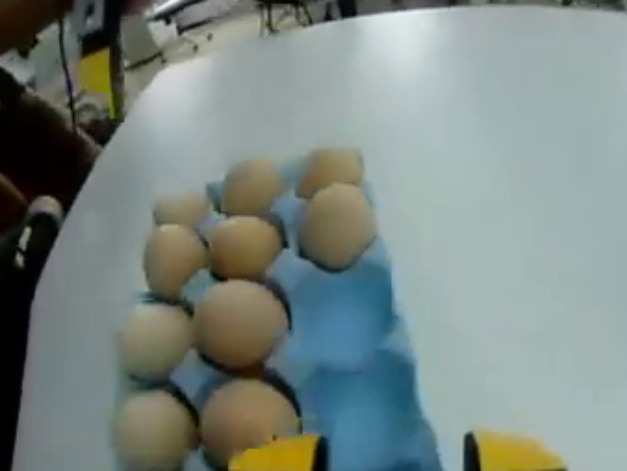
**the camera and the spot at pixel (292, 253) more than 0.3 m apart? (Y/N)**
N

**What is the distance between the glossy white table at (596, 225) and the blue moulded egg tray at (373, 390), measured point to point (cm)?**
17 cm

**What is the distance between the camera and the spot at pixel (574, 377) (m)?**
0.14 m

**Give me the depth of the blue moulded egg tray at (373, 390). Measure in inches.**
6 in

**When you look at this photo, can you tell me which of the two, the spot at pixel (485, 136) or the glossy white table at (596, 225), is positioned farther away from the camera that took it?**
The spot at pixel (485, 136)

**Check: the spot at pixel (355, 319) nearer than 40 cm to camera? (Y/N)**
Y

